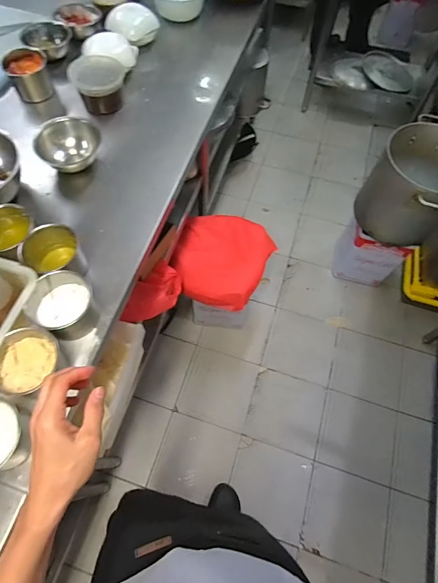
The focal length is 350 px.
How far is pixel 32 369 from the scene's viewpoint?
61.9 cm

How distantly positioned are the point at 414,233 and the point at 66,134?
1198 millimetres

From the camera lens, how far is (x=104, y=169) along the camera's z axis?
91.9cm

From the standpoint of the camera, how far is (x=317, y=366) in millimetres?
1563

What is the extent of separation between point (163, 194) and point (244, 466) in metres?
1.122

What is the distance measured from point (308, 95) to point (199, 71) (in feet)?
4.342

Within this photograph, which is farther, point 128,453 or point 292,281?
point 292,281

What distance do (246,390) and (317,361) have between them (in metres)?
0.347

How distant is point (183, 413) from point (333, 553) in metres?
0.757

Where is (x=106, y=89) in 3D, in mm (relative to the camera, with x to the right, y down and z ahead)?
(-314, -562, 960)

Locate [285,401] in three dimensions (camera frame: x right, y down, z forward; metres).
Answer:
(0.293, 0.486, 1.521)

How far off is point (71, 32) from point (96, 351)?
1037 mm

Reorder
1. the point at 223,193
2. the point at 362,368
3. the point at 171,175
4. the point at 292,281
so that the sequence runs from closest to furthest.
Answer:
the point at 171,175 → the point at 362,368 → the point at 292,281 → the point at 223,193

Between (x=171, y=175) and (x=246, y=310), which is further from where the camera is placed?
(x=246, y=310)

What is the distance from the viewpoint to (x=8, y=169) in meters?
0.843

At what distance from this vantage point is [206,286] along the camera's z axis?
1.217 meters

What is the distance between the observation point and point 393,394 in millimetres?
1512

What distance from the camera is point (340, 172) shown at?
211.2cm

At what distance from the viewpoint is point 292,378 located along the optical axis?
5.095 feet

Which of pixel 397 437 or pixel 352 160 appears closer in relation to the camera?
pixel 397 437

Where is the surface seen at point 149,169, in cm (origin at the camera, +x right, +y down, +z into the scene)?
(-19.2, -33.7, 95.0)

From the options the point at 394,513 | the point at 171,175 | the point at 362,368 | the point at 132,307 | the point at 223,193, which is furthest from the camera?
the point at 223,193

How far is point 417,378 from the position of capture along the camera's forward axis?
5.092 ft
